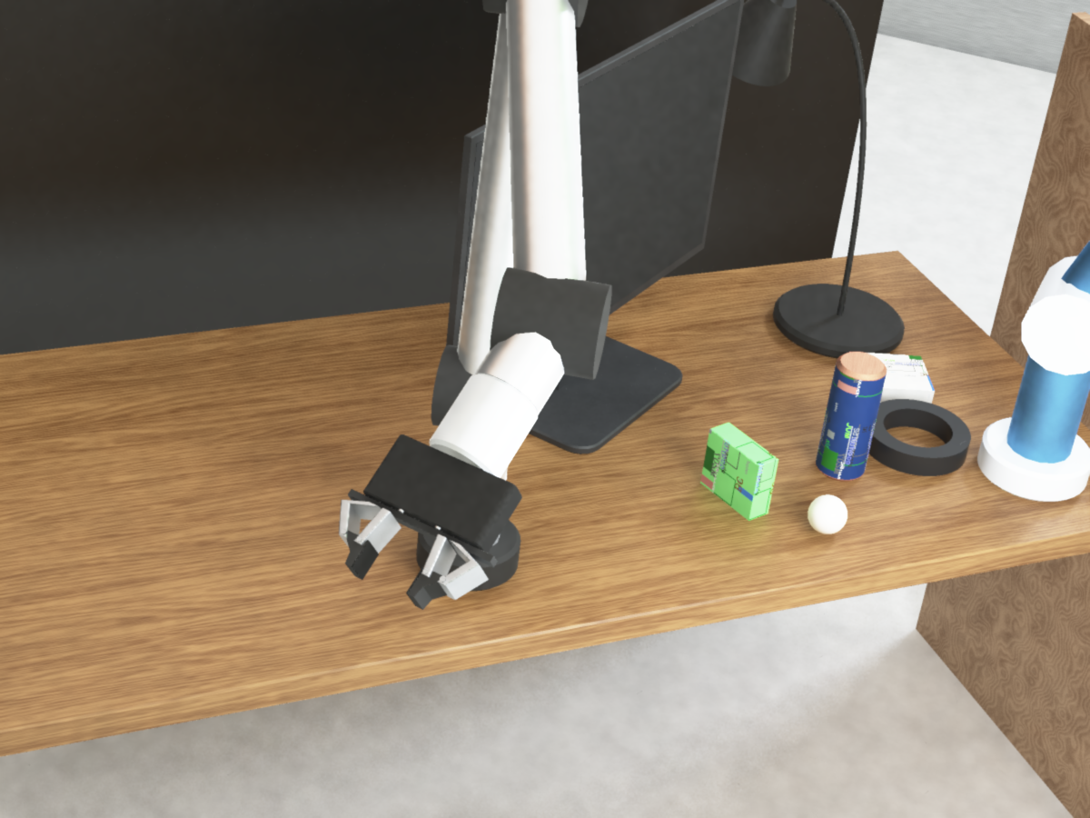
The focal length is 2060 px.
### Along the viewing direction, how far away is the point at (974, 706)? Answer in a sentence.
I'd say 295 centimeters.

### Let me check the distance from the ball at (827, 514) to the box at (738, 471). Tell me briefly.
Roughly 10 centimeters in a straight line.

### Need depth of the can at (850, 415) from the camera. Tell me briefly.
214 centimeters or so.

### Depth estimate for the box at (738, 471), please. Tell me briefly.
Somewhere near 210 centimeters.

